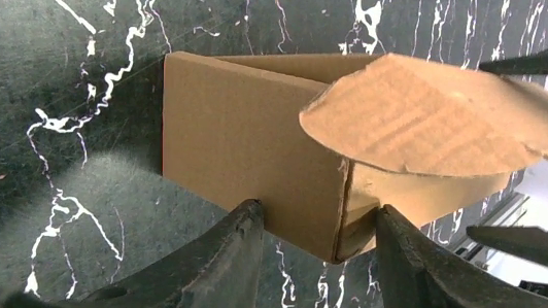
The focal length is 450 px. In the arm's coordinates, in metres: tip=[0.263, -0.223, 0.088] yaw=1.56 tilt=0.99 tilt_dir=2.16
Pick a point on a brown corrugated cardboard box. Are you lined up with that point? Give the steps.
Brown corrugated cardboard box: pixel (273, 143)
Spot straight below the gripper: (317, 211)
Gap right in the image ≈ -0.009 m
Gap up in the image ≈ 0.025 m
Image right, in the arm's axes = (cos(yaw), sin(yaw)) = (cos(1.56), sin(1.56)) = (0.011, 1.000)
Image up, in the arm's axes = (-sin(yaw), cos(yaw)) = (-1.000, 0.011)
Move = gap right * image right + gap up * image up = -0.009 * (0.011, 1.000) + 0.025 * (-1.000, 0.011) = (-0.025, -0.009) m
Goal = tip + move = (0.263, -0.223) + (-0.025, -0.009) = (0.238, -0.232) m
Distance to move = sqrt((-0.025)^2 + (-0.009)^2) = 0.027 m
Lined up (within 0.02 m)? 0.027 >= 0.02, so no
